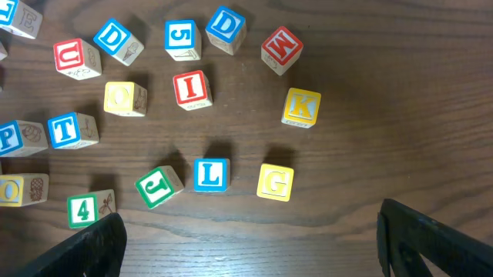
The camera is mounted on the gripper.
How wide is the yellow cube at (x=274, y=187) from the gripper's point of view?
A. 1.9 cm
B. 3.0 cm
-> B.
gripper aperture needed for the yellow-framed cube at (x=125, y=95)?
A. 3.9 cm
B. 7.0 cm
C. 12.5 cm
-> A.
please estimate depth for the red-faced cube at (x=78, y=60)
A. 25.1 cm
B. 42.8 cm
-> A.
